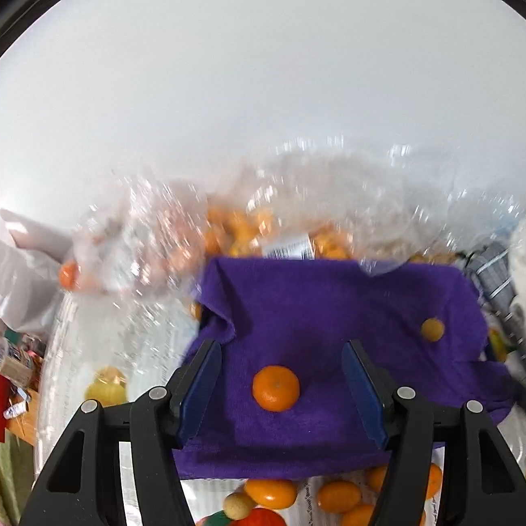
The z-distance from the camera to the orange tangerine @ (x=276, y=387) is 186 mm.
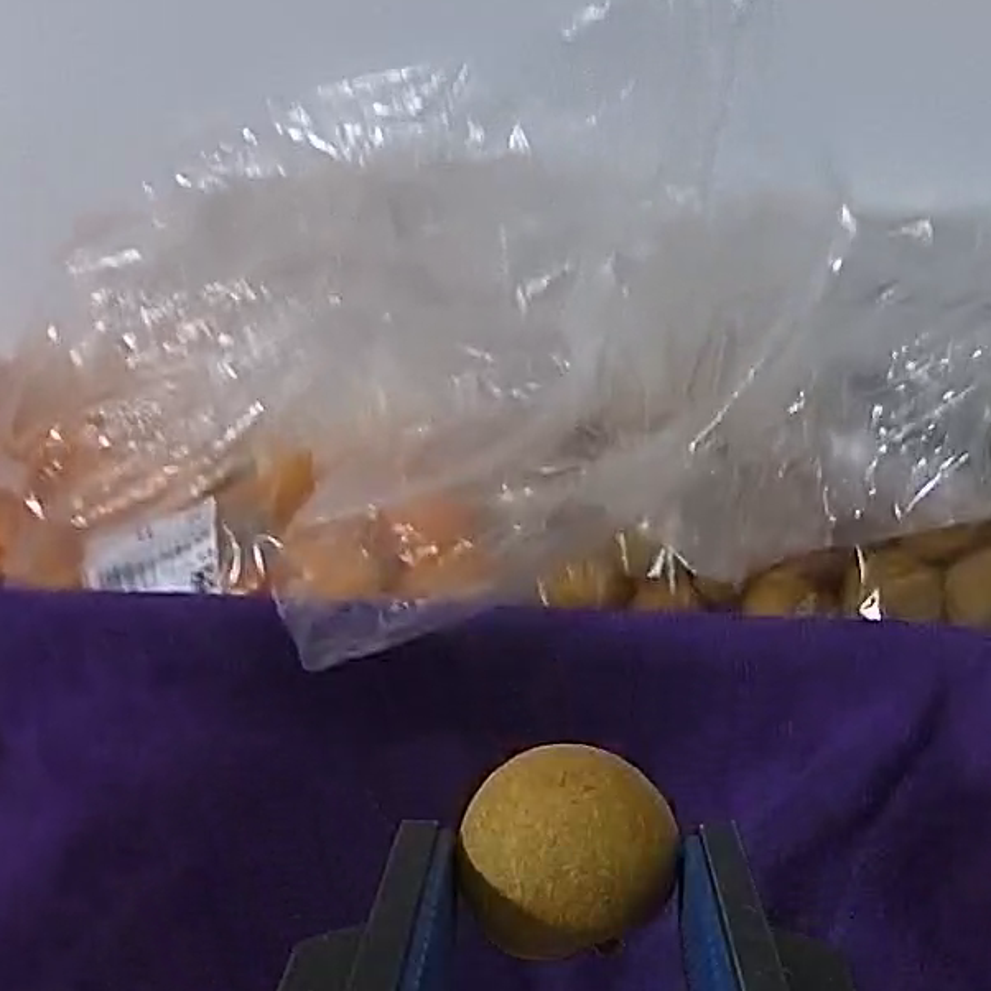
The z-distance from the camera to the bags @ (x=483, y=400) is 268 mm.
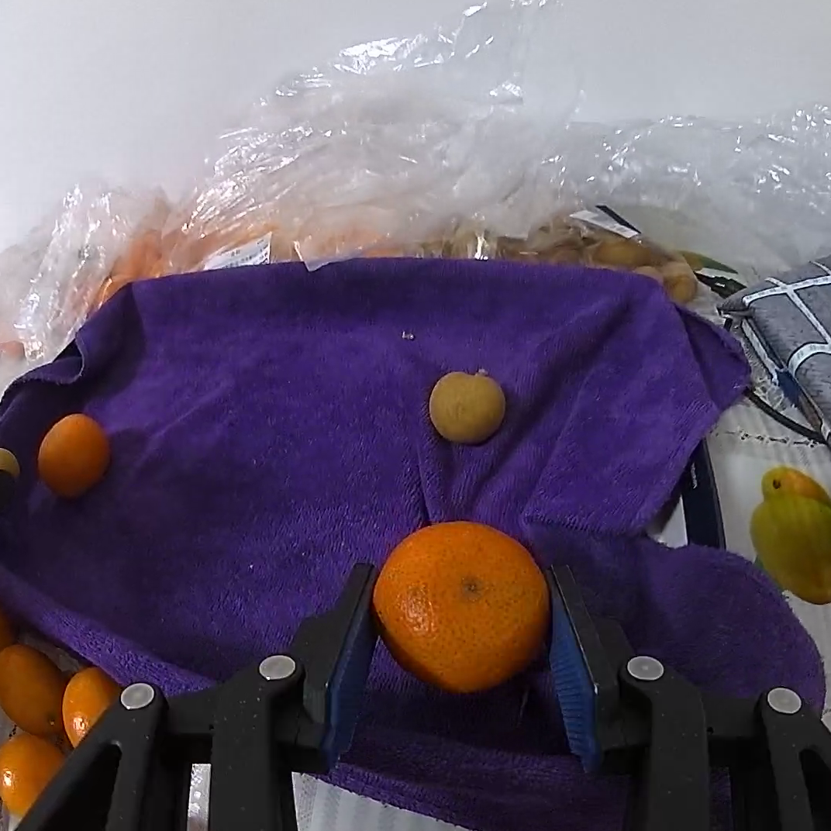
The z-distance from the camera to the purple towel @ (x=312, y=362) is 220 mm.
